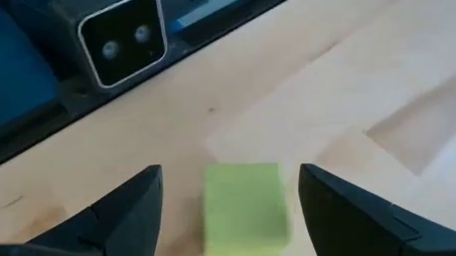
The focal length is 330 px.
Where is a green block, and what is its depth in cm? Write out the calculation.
Position in the image: (248, 231)
Edge pixels: (204, 211), (287, 211)
Span in the image = 287 - 204 = 83 px
Physical span ~ 3.0 cm
Distance = focal length * physical span / span in the image = 330 * 3.0 / 83 = 11.9 cm
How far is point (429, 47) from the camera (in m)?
0.205
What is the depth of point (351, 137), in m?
0.167
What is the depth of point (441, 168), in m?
0.157
